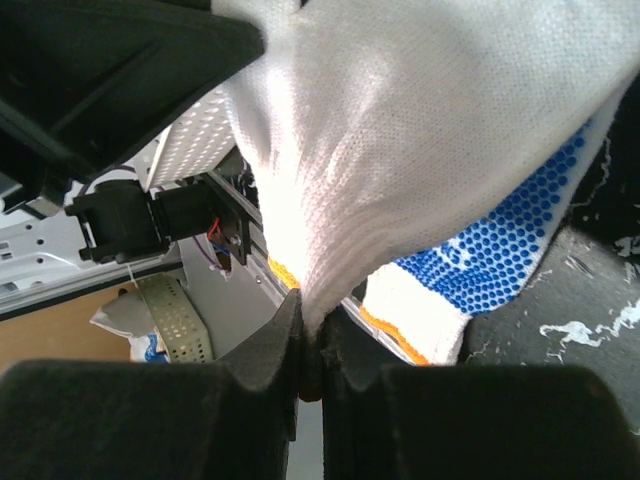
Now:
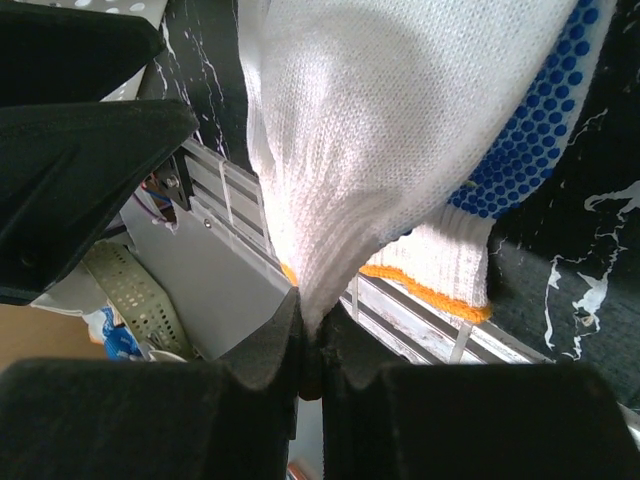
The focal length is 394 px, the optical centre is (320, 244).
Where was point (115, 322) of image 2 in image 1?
[157, 349]
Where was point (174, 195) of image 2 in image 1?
[234, 250]
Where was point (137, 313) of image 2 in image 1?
[178, 344]
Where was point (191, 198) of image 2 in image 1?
[248, 256]
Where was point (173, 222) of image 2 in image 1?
[227, 270]
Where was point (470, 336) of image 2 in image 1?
hidden
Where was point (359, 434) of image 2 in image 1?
on the gripper
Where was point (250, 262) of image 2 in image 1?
hidden
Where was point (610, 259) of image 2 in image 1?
hidden
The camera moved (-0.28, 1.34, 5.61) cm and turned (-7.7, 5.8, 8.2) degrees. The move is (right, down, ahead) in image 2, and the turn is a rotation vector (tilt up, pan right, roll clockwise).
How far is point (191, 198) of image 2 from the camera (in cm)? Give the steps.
Match in image 1: (248, 256)
Lens distortion: small
Without the rotation = (248, 256) rotated by (7.7, -5.8, -8.2) degrees = (204, 216)
Shift in y = 216 - 198 = 18 px
Pixels from centre = 216 - 244 = -28 px
Depth = (focal length * move down - pixels from centre * move ahead) / shift = (394 * 1.34 - (-28) * 5.61) / 18 = (527.96 - (-157.08)) / 18 = 685.04 / 18 = 38.1 cm
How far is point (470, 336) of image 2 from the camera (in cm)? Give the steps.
Match in image 1: hidden, so can't triangulate
Depth: about 18.5 cm
